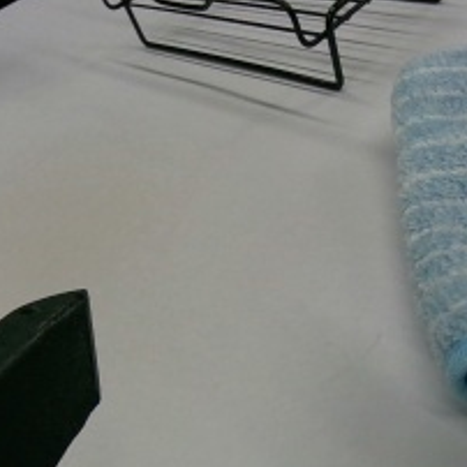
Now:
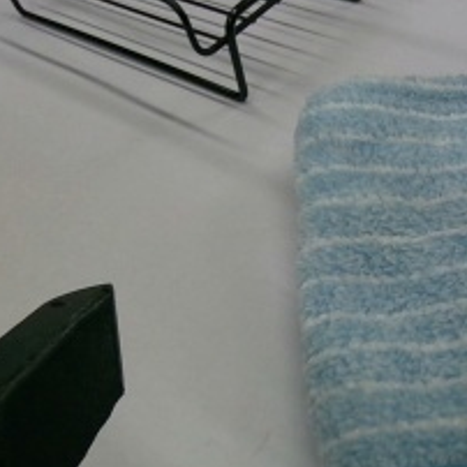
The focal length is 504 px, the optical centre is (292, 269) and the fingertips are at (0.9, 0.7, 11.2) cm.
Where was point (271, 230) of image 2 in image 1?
[372, 183]
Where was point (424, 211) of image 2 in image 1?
out of view
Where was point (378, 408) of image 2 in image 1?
out of view
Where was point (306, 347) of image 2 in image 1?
[412, 257]
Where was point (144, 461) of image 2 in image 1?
[272, 360]
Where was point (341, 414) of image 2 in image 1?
[447, 293]
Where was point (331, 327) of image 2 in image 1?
[434, 236]
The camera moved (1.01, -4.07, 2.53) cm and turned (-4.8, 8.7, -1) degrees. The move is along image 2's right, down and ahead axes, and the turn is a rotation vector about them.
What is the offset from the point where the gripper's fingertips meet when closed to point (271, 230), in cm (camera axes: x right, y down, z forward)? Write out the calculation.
Same point in image 1: (372, 183)
Lens distortion: small
Without the rotation = (372, 183) rotated by (4.8, -8.7, 1) degrees = (297, 141)
Parallax in y = 141 − 230 = -89 px
Pixels from centre = 141 − 269 = -128 px
Depth = (focal length × move down − pixels from centre × move ahead) ÷ parallax = (504 × (-4.07) − (-128) × 2.53) ÷ (-89) = (-2051.28 − (-323.84)) ÷ (-89) = -1727.44 ÷ (-89) = 19.4 cm
Right of the camera = (x − centre x) × depth ÷ focal length = (271 − 292) × 19.4 ÷ 504 = -0.8 cm
Down from the camera = (y − centre y) × depth ÷ focal length = (230 − 269) × 19.4 ÷ 504 = -1.5 cm
Offset = (right, down, depth) − fingertips = (-0.8, -1.5, 19.4) − (0.9, 0.7, 11.2) = (-1.7, -2.2, 8.2) cm
If I closed now, would that point be between the fingertips? no
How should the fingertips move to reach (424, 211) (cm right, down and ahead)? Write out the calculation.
Same point in image 1: out of view, so can't triangulate
Depth by eye ≈ 17.1 cm
Right of the camera = (x − centre x) × depth ÷ focal length = (424 − 292) × 17.1 ÷ 504 = 4.5 cm
Down from the camera = (y − centre y) × depth ÷ focal length = (211 − 269) × 17.1 ÷ 504 = -2.0 cm
Offset = (right, down, depth) − fingertips = (4.5, -2.0, 17.1) − (0.9, 0.7, 11.2) = (3.6, -2.7, 5.9) cm
If I closed now, would that point be between the fingertips? no
